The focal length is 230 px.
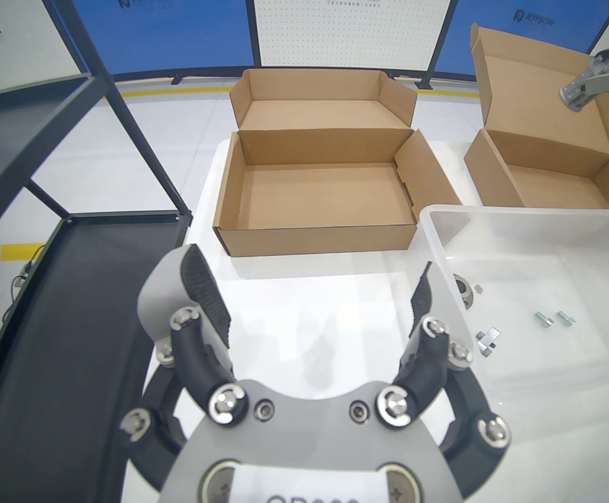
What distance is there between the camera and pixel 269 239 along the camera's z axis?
0.289 meters

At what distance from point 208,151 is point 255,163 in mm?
1084

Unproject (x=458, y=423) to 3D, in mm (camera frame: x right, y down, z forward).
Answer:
(52, 57, 71)

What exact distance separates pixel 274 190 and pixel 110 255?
0.419 metres

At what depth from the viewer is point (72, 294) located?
0.444 metres

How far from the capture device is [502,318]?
0.932ft

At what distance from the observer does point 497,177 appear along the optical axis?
0.352m

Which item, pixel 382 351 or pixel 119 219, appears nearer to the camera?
pixel 382 351

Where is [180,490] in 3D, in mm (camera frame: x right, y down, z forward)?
(-29, 56, 49)

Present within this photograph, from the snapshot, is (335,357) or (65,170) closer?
(335,357)

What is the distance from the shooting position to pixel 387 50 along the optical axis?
1.526 m

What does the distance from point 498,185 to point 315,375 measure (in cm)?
40.2

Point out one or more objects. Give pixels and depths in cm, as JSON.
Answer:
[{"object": "bin", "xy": [435, 214], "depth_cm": 25.7}]

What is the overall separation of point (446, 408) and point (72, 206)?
159.4 centimetres

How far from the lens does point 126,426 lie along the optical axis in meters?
0.066

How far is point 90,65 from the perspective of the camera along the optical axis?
298 millimetres

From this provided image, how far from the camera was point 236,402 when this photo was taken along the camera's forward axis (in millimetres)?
62

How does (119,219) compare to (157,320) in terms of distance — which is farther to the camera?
(119,219)
